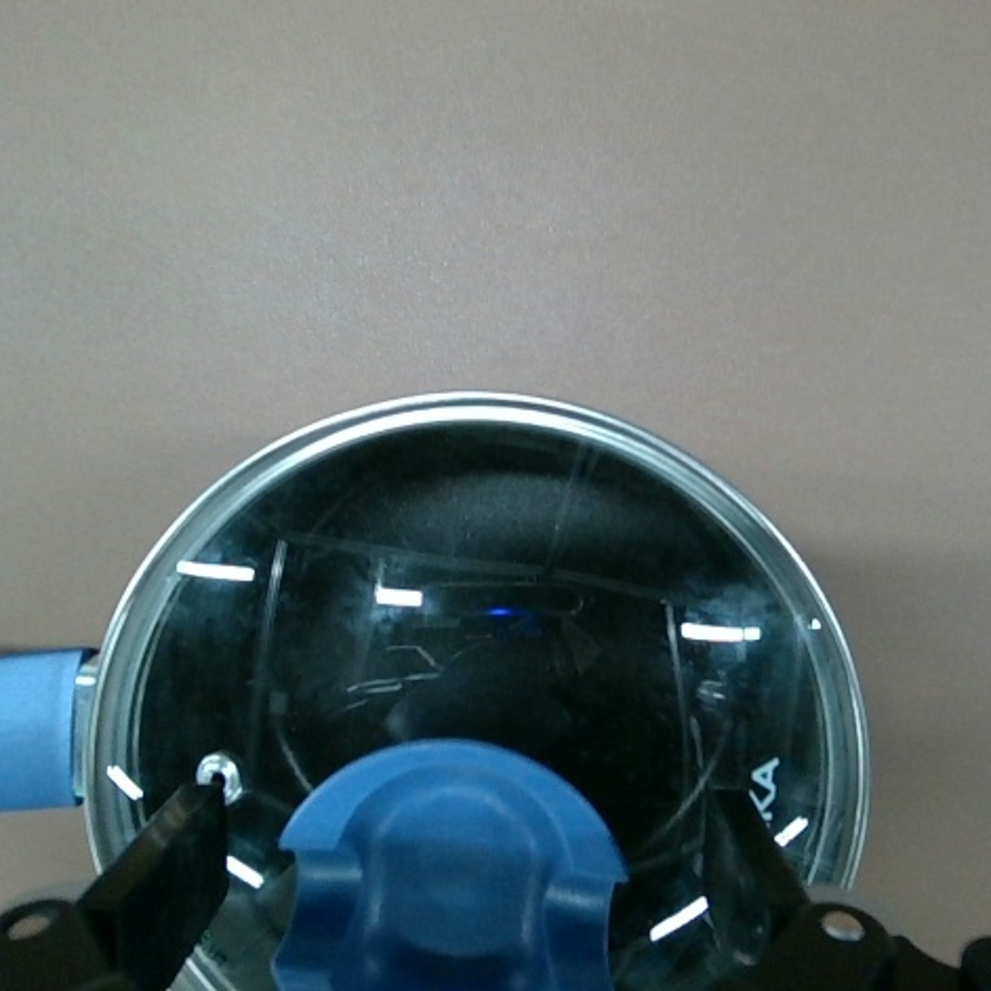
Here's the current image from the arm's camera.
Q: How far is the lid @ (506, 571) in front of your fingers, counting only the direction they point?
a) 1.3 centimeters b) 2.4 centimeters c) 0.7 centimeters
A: b
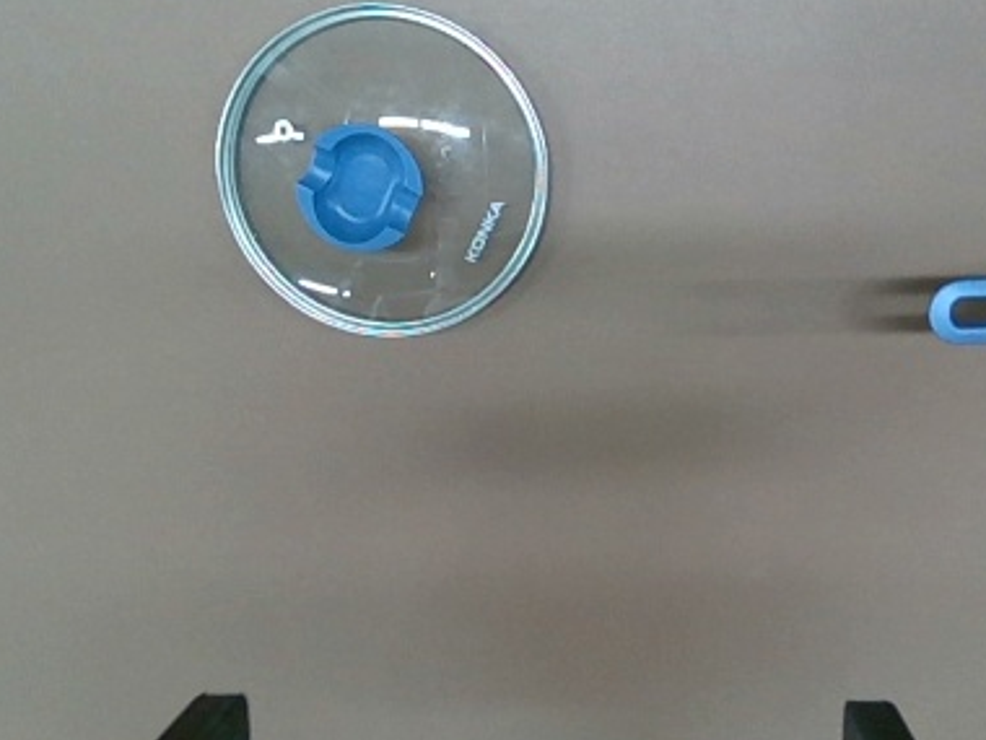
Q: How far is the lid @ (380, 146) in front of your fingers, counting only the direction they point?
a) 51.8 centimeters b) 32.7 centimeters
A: b
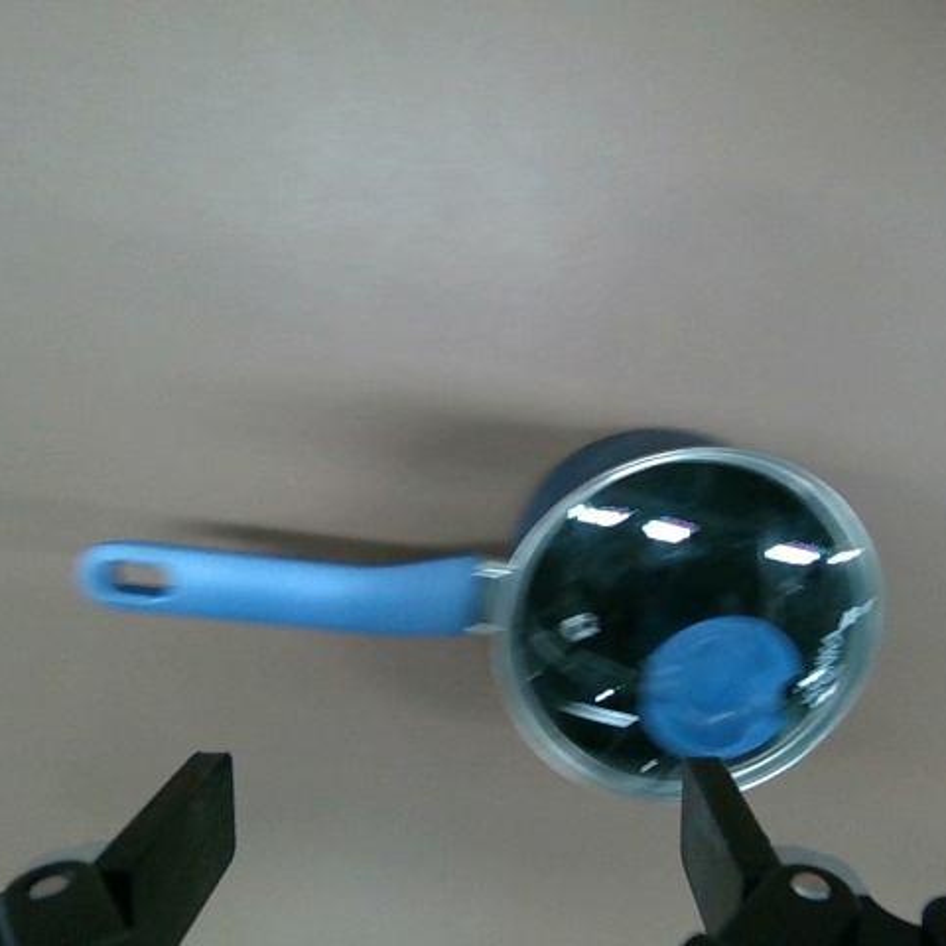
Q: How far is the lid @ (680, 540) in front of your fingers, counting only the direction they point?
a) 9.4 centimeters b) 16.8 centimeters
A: b
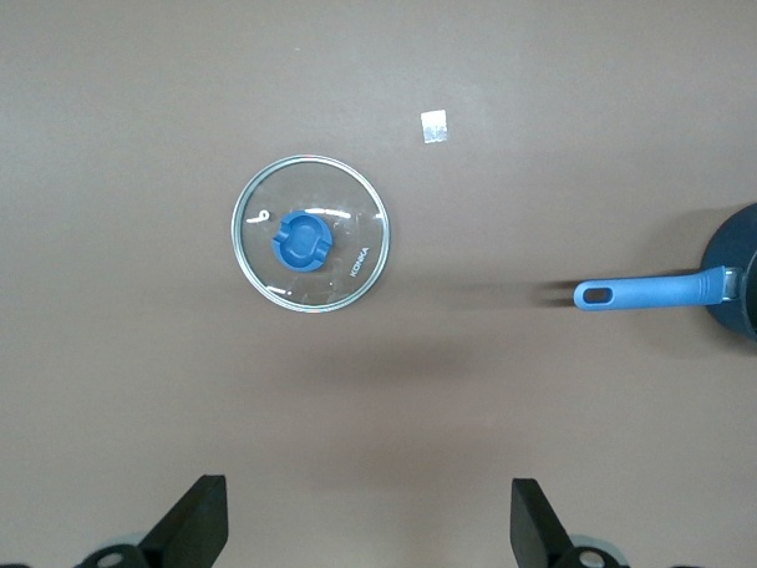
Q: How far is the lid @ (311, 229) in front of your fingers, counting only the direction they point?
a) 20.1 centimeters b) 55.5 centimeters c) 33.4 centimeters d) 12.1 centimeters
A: c
